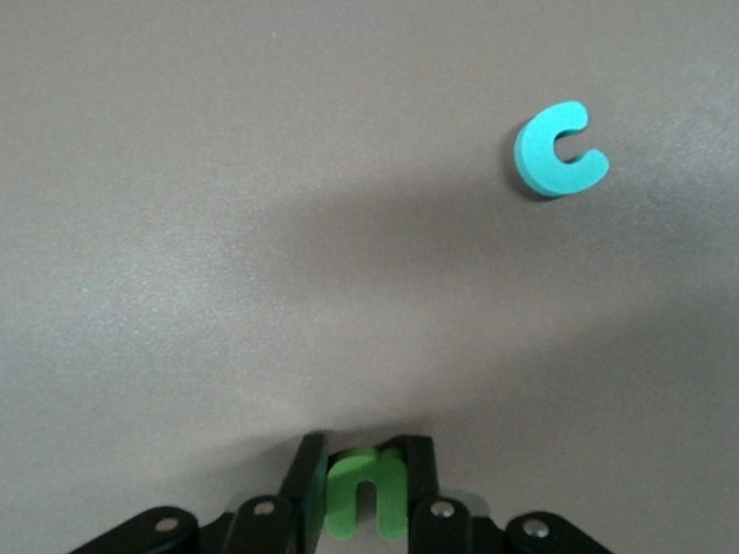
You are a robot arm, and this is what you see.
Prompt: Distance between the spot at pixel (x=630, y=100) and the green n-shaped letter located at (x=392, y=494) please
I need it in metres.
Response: Approximately 0.129 m

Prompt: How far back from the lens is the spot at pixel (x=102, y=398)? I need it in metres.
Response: Approximately 0.159 m

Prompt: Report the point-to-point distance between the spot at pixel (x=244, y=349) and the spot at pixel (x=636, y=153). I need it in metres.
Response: Approximately 0.126 m

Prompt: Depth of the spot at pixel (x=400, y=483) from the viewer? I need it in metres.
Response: Approximately 0.146 m

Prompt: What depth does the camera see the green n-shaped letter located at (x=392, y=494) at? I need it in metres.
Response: Approximately 0.146 m

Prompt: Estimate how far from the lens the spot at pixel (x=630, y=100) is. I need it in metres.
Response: Approximately 0.151 m

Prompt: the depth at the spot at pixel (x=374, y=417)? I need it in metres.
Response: Approximately 0.157 m

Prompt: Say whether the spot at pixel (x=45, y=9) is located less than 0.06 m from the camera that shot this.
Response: No

